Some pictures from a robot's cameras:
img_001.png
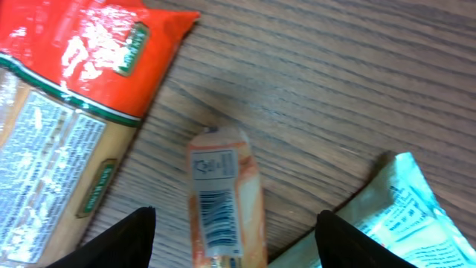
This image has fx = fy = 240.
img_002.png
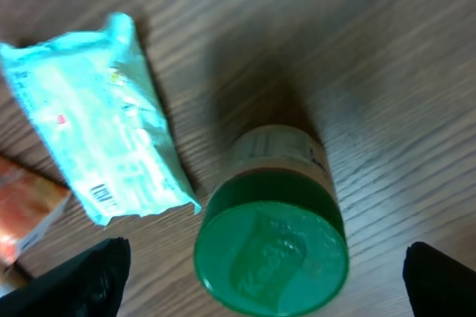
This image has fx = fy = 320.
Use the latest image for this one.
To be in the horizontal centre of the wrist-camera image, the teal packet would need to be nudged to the right.
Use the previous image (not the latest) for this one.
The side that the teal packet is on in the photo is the right.
